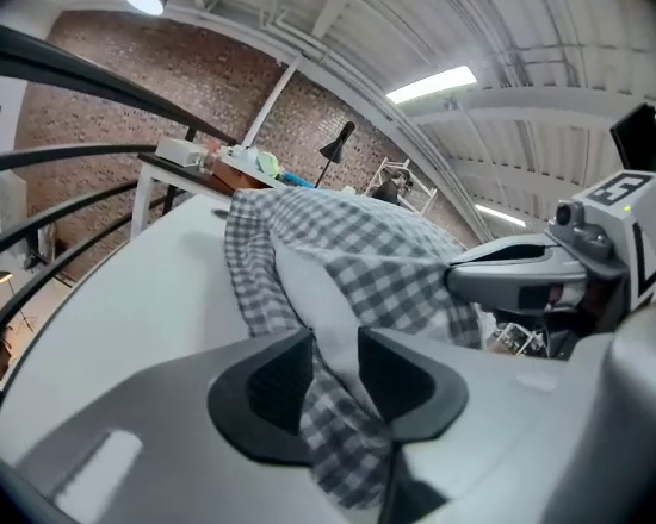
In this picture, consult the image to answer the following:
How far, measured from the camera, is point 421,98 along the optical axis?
6.224ft

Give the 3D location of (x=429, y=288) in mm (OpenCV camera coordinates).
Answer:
(80, 23, 132)

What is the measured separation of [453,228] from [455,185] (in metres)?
1.507

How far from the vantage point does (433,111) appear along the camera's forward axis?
70.80 inches

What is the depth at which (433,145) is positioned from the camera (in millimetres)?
2479

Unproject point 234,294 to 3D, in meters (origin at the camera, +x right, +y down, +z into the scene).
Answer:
(-0.117, 0.043, 0.213)

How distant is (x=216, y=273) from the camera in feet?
0.733

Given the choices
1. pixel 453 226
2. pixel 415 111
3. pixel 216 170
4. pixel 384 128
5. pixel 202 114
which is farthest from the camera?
pixel 453 226

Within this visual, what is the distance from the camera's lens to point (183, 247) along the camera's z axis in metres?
0.220

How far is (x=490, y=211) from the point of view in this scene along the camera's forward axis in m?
2.950

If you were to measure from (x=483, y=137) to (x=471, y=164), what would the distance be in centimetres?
87.2

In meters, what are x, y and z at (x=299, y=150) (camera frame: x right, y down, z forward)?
(-0.447, -1.732, 2.481)

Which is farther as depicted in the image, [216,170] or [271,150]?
[271,150]

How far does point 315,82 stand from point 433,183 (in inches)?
126.75

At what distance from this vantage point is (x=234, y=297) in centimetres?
21.0

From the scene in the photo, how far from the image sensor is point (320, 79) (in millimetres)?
1952

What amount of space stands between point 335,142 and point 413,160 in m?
3.222

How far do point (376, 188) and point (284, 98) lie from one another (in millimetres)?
2197

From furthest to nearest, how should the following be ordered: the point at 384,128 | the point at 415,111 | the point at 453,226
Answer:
the point at 453,226 → the point at 384,128 → the point at 415,111

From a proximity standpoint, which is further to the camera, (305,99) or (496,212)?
(496,212)

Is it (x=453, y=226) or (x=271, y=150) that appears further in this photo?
(x=453, y=226)

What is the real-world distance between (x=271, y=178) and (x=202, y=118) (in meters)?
2.618

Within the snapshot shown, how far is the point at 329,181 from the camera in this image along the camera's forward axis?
2.876 m
